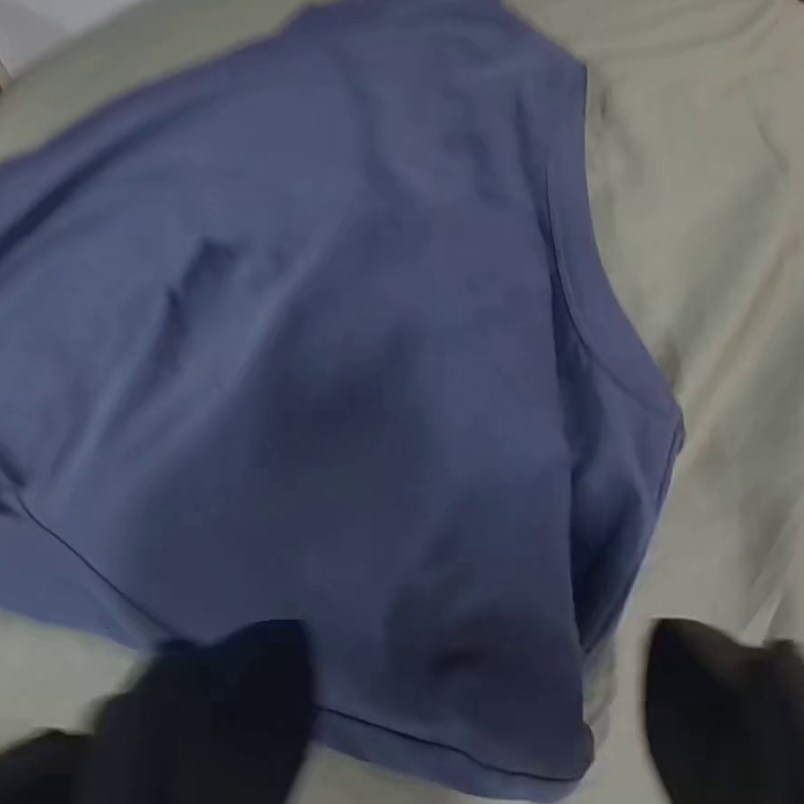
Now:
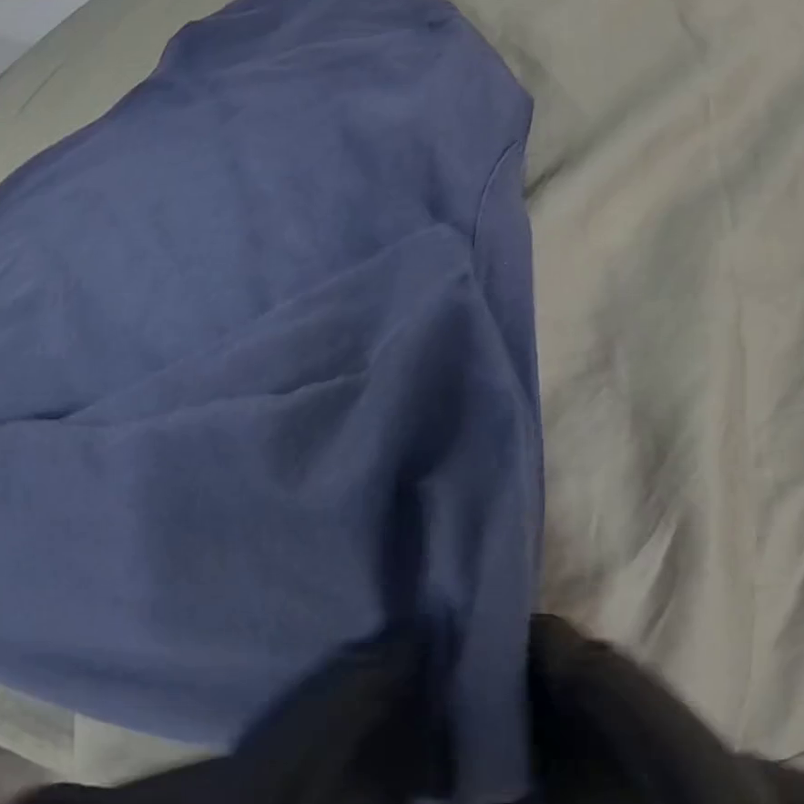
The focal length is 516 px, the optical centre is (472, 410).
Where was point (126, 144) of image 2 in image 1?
[206, 160]
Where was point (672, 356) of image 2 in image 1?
[773, 456]
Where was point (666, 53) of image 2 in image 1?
[752, 166]
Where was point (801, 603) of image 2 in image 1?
out of view
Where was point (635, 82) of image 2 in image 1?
[729, 192]
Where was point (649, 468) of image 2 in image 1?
[756, 552]
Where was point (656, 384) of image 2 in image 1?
[761, 480]
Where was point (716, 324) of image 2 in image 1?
out of view
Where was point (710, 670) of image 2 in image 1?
hidden
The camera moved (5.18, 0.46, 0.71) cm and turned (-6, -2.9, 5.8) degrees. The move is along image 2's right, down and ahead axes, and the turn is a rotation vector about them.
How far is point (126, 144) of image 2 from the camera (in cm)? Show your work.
In image 1: (206, 160)
Lens distortion: too large to triangulate
Estimated depth ~ 24.5 cm
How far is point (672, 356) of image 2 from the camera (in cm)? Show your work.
In image 1: (773, 456)
Lens distortion: too large to triangulate
Estimated depth ~ 14.6 cm
